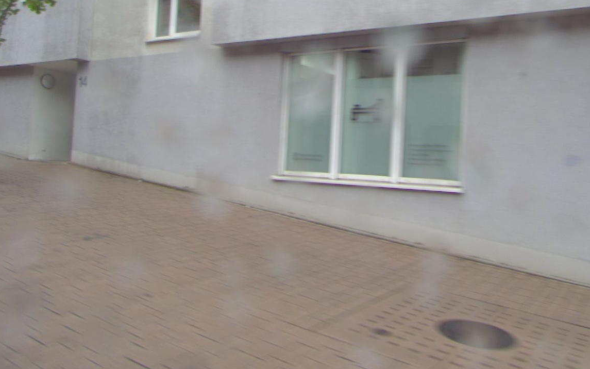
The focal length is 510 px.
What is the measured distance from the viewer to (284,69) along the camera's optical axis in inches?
357

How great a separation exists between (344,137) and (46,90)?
30.7 feet

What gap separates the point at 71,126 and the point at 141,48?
15.0 ft

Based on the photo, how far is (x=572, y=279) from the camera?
6.24 metres

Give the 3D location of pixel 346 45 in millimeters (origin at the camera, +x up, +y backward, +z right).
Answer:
(2188, -8185, 852)

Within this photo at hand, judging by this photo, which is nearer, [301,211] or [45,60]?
[301,211]

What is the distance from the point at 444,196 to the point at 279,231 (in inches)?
98.2

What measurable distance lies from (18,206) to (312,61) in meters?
6.03

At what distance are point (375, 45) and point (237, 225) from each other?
346cm

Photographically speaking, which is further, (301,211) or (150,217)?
(301,211)

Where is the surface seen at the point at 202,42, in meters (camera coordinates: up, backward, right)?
(2.72, -10.17, -1.81)

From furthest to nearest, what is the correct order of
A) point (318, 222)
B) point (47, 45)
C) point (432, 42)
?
point (47, 45) → point (318, 222) → point (432, 42)

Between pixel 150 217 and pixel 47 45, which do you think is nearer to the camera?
pixel 150 217

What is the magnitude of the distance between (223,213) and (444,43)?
4.35m

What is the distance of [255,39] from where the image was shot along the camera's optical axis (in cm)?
897

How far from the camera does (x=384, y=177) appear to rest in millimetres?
7979

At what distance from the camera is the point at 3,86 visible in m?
14.6

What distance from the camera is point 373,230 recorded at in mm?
7915

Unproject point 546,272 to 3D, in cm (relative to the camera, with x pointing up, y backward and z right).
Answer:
(-111, -642, 329)

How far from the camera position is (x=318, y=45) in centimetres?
848

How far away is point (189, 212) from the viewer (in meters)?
8.31

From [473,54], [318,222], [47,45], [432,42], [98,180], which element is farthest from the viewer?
[47,45]

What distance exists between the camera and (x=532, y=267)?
6543mm
